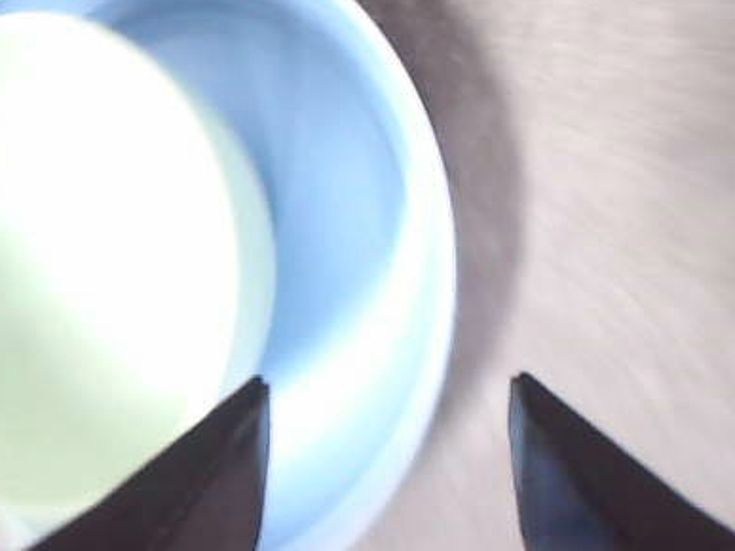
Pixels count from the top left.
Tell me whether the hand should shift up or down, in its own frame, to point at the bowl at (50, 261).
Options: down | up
down
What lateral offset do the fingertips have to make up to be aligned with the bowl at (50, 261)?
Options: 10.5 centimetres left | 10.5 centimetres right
10.5 centimetres left
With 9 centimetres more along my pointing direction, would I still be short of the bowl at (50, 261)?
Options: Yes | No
Yes
